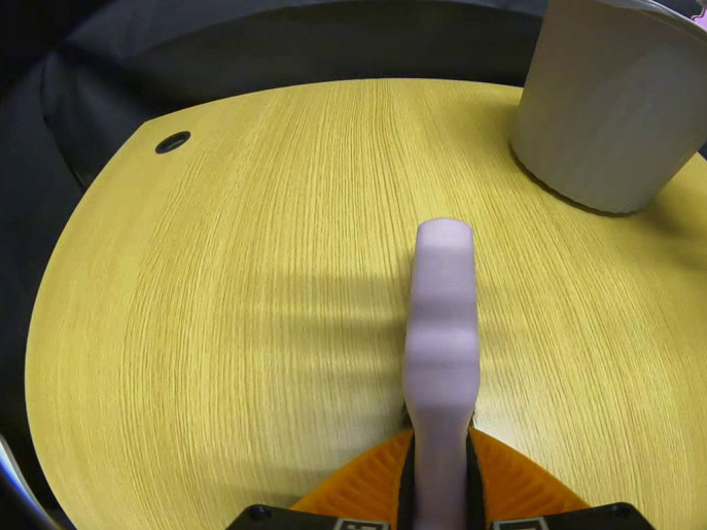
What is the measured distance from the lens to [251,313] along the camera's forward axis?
196 millimetres

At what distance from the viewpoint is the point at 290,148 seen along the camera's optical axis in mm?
297

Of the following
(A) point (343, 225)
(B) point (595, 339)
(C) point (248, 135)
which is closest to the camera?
(B) point (595, 339)

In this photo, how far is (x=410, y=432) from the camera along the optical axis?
0.126 metres

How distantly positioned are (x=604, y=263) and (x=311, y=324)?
0.723 feet

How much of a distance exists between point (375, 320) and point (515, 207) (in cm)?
15.6

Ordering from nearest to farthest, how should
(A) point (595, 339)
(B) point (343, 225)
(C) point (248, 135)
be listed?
(A) point (595, 339), (B) point (343, 225), (C) point (248, 135)

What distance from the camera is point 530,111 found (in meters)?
0.225

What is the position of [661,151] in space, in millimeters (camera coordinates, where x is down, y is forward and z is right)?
(-109, 146, 213)

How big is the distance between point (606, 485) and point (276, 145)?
40.9cm

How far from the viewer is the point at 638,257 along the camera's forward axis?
0.197 metres

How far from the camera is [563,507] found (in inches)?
2.25

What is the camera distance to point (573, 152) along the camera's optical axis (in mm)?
202

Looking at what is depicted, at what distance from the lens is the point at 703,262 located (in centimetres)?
18.5

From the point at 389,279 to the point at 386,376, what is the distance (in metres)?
0.069

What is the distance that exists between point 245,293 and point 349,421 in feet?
0.361

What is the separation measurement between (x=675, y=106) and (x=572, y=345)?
0.651ft

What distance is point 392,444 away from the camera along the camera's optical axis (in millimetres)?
120

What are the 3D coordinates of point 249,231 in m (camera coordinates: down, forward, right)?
(-0.030, 0.237, -0.079)

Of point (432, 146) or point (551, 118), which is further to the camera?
point (432, 146)

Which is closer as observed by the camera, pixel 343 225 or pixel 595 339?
pixel 595 339

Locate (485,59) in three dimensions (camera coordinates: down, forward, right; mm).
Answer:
(-332, 341, 149)
